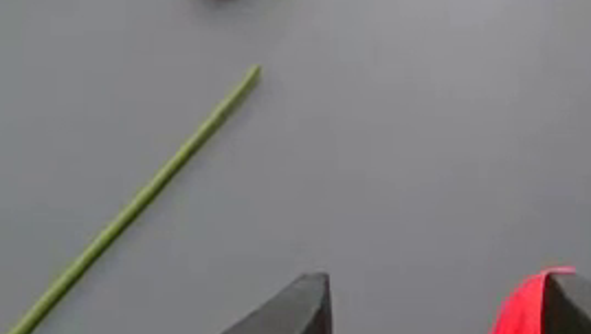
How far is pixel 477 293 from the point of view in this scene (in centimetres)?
26.9

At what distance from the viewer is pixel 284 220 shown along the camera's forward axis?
0.968ft

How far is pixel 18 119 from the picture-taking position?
0.337 metres

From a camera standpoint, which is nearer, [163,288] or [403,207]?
[163,288]

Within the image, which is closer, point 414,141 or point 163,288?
point 163,288

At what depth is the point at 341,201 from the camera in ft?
0.991

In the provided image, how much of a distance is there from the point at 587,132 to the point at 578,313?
0.272 meters

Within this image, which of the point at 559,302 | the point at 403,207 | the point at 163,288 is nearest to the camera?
the point at 559,302

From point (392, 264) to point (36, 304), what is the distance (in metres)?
0.132

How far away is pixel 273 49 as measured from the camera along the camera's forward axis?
0.378 metres

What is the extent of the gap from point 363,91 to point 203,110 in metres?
0.078

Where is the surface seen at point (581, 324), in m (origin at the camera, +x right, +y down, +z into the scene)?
(0.036, 0.020, 0.085)

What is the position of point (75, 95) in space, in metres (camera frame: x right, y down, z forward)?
(-0.102, -0.033, 0.350)

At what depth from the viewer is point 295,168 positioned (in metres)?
0.316

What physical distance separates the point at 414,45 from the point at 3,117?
20.5cm

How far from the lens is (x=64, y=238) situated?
0.289m

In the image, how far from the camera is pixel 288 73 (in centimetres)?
36.3

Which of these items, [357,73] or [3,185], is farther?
[357,73]

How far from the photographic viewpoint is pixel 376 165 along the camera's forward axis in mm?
317

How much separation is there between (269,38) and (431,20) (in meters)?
0.093

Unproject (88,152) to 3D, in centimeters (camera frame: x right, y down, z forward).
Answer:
(-8.9, -0.6, 32.2)

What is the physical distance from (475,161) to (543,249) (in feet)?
0.181

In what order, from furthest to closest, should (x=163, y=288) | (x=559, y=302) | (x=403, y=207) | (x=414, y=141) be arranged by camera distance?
(x=414, y=141)
(x=403, y=207)
(x=163, y=288)
(x=559, y=302)
